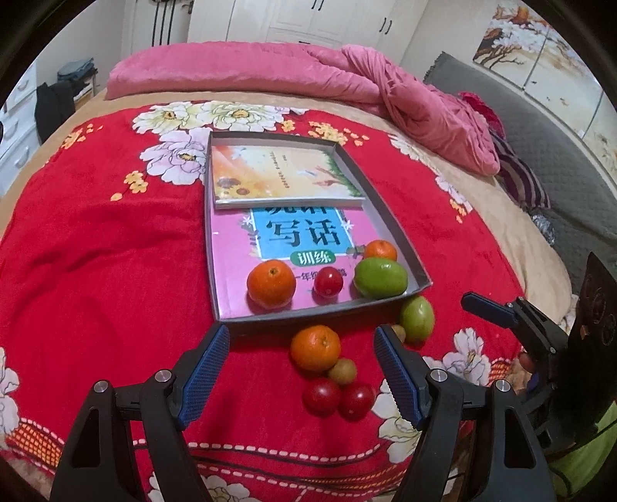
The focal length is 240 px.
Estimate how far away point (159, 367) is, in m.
0.146
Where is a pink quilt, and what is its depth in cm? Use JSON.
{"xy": [356, 75], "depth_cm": 62.2}
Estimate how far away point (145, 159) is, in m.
0.259
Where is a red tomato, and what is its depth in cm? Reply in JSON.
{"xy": [322, 394], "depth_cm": 16.6}
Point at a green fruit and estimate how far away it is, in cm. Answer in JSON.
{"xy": [378, 277], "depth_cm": 21.2}
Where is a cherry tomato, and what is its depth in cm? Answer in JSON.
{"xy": [328, 281], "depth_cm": 21.0}
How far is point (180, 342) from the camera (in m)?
0.164
